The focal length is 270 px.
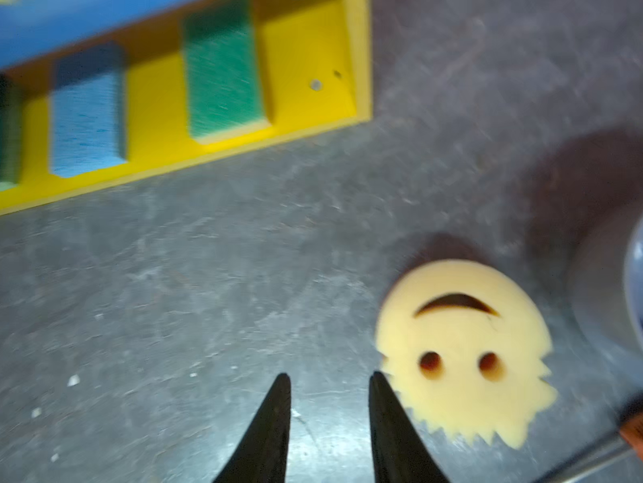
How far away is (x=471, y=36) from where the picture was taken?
0.22m

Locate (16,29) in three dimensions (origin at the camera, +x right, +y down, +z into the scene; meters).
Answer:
(-0.139, -0.090, 0.123)

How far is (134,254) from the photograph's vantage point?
0.27m

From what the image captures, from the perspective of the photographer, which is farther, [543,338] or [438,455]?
[438,455]

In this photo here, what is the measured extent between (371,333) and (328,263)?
62 mm

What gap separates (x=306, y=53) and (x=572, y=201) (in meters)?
0.24

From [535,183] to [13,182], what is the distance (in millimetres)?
488

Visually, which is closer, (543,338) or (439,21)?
(543,338)

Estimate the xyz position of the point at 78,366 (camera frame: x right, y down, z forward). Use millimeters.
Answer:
(-230, 111, 263)

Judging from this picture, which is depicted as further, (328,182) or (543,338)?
(328,182)

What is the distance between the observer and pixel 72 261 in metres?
0.28

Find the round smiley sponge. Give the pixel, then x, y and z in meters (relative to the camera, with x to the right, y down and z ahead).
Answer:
(462, 351), at (0.088, 0.064, 0.169)

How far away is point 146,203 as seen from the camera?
269mm

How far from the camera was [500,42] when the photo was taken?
0.22 m

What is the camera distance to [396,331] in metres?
0.18

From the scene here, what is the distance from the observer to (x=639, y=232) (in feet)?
0.40

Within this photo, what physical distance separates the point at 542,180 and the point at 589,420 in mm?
158

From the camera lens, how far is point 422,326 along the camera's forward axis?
17.4 cm
